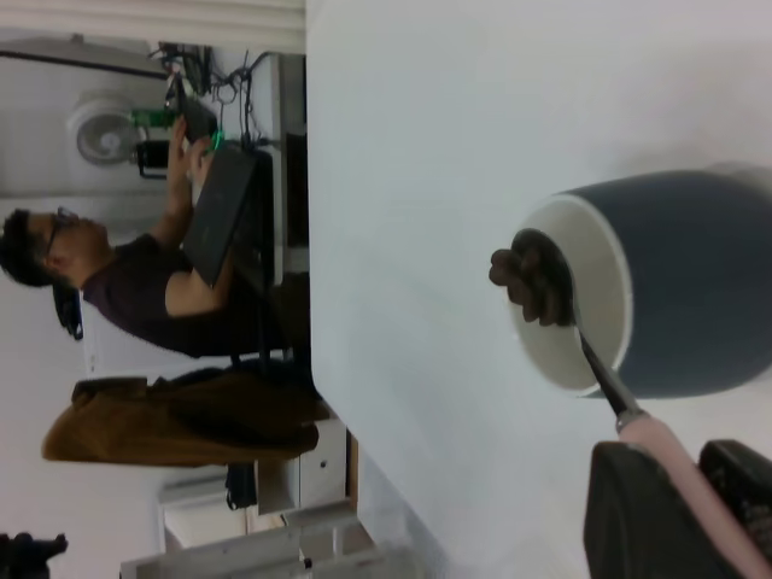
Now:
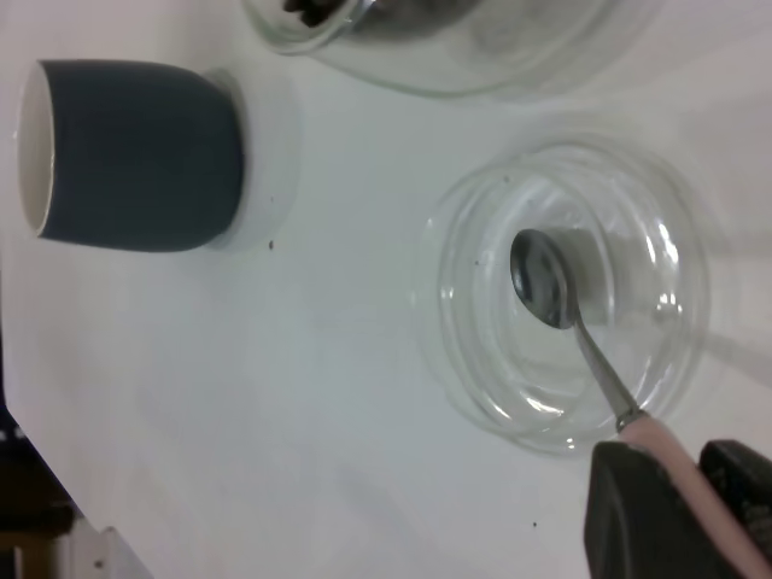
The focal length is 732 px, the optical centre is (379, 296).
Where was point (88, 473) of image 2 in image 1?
[446, 506]
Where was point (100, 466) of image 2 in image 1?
[467, 508]
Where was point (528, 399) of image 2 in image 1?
out of view
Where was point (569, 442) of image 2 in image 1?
out of view
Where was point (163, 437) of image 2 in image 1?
hidden
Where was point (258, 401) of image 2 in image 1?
out of view
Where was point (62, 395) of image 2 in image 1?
[404, 412]
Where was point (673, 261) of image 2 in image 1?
out of view
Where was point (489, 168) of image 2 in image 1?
out of view
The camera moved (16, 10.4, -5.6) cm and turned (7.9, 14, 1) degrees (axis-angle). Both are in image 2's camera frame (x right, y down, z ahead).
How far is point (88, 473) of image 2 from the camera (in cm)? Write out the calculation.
Match in image 1: (446, 506)
Lens distortion: small
Corrected for the turn = (446, 506) rotated by (-7.9, -14, -1) degrees = (269, 623)
Disparity in x = 269 - 88 = 181 px
Pixels from centre = 269 - 379 = -110 px
Depth = (focal length * move right - pixels from centre * move ahead) / disparity = (732 * 16 - (-110) * (-5.6)) / 181 = (11712 - 616) / 181 = 11096 / 181 = 61.3 cm
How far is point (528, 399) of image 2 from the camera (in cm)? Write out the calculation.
Match in image 1: out of view, so can't triangulate
Depth ~ 22.1 cm
